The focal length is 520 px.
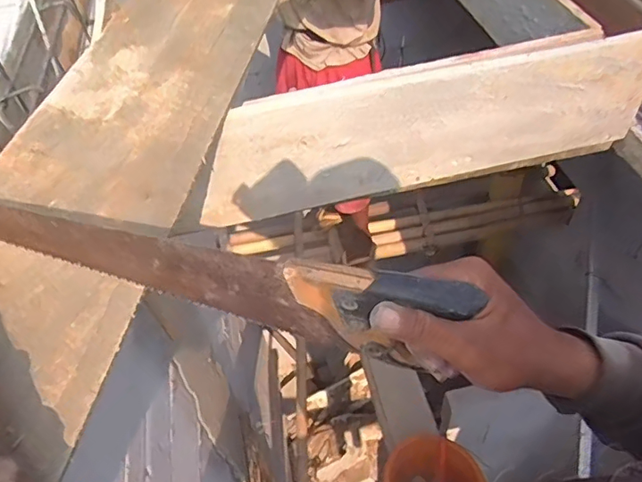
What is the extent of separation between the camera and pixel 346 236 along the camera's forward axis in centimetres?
229.0

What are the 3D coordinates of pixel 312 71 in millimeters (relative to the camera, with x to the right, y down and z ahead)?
(-28, -538, 1647)

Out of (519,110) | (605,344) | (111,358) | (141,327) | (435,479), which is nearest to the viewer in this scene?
(605,344)

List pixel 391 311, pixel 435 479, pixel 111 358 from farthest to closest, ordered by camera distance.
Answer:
pixel 435 479, pixel 111 358, pixel 391 311

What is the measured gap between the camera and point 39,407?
1.255 ft

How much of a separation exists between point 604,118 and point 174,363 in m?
0.910

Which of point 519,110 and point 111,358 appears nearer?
point 111,358

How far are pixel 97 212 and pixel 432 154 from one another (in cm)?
47.7

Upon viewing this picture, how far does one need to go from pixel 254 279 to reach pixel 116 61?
376mm

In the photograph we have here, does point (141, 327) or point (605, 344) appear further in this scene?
point (141, 327)

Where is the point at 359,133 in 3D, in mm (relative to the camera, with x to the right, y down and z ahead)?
(52, -146, 701)

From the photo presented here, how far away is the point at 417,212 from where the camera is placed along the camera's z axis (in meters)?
2.457

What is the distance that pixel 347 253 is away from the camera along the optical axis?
228.8 cm

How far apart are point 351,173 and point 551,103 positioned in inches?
12.09

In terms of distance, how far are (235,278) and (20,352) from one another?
173mm

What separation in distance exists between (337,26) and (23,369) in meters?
1.346

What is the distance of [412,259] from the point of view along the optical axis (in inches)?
90.47

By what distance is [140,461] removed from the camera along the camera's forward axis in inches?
30.72

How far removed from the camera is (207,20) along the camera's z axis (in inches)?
28.41

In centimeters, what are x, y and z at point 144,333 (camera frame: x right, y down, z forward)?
(-31.0, 16.2, 91.5)

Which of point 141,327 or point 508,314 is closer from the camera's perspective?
point 508,314

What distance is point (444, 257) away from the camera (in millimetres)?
2385

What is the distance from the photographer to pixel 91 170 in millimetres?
517
